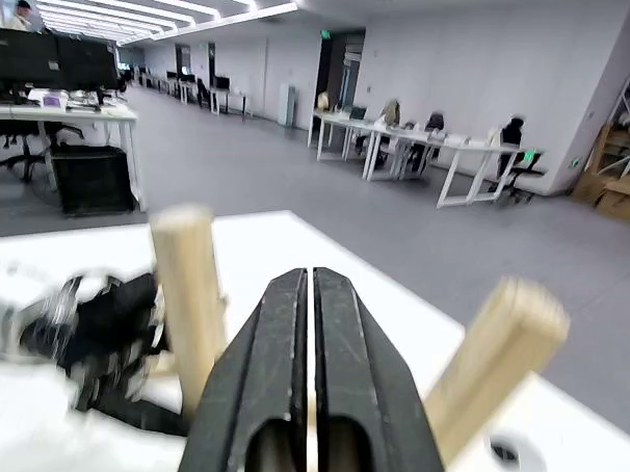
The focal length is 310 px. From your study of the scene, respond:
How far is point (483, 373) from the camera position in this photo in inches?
5.00

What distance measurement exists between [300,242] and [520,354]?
2.004 feet

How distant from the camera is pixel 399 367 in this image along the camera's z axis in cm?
6.1

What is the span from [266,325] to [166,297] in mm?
125

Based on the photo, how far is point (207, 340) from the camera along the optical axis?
182mm

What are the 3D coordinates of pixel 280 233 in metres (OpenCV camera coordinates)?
(-0.083, -0.005, 0.751)

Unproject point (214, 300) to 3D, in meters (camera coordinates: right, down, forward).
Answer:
(-0.058, 0.038, 0.180)

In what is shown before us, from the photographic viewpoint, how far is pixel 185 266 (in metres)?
0.160

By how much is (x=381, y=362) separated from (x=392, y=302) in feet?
1.674

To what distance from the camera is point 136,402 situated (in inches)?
8.15

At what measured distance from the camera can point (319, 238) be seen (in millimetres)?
753

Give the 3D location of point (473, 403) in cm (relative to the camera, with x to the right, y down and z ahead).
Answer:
(6.9, 7.3, 13.4)

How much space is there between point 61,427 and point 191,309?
239 mm

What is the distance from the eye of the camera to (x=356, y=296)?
0.076 meters

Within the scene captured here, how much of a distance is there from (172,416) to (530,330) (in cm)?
21.7

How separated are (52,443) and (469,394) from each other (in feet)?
1.135

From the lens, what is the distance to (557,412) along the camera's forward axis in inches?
14.49

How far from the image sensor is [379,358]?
62 millimetres
